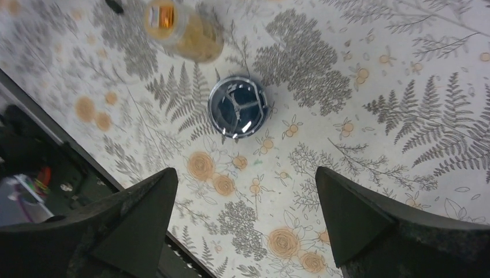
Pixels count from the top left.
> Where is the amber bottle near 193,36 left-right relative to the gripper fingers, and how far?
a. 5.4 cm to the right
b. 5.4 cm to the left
b. 5.4 cm to the left
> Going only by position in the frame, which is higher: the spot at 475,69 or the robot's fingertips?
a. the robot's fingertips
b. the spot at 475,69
b. the spot at 475,69
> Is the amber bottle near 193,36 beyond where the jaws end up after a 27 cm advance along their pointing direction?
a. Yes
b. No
b. No
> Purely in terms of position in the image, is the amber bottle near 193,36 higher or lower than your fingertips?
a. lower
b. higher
b. higher
